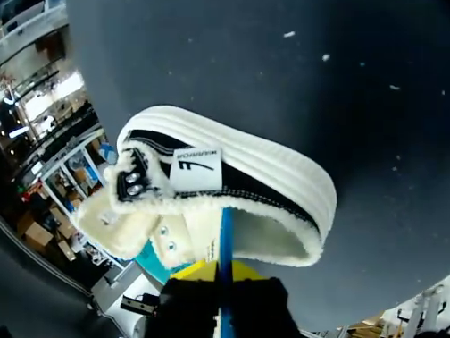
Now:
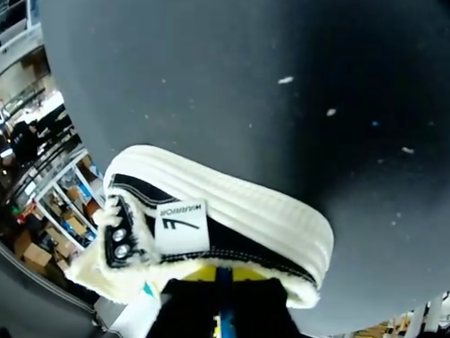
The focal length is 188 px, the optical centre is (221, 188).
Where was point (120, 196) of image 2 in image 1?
[135, 148]
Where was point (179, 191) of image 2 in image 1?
[195, 141]
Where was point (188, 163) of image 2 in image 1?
[205, 120]
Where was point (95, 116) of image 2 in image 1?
[115, 85]
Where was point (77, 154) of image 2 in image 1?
[87, 136]
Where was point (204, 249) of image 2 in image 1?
[217, 189]
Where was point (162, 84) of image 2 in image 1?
[189, 47]
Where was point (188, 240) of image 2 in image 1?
[202, 180]
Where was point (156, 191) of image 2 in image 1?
[173, 141]
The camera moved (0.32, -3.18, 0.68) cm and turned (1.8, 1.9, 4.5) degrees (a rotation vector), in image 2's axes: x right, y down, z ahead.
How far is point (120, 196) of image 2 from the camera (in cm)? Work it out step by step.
In image 1: (135, 148)
Lens distortion: too large to triangulate
Depth ~ 14.9 cm
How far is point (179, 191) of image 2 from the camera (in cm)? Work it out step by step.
In image 1: (195, 141)
Lens distortion: small
Without the rotation = (195, 141) rotated by (-1.8, -1.9, -4.5) degrees = (185, 149)
Shift in y = 149 - 191 = -42 px
Pixels from centre = 149 - 188 = -39 px
Depth = (focal length * move down - pixels from centre * move ahead) / shift = (188 * (-3.18) - (-39) * 0.68) / (-42) = (-597.84 - (-26.52)) / (-42) = -571.32 / (-42) = 13.6 cm
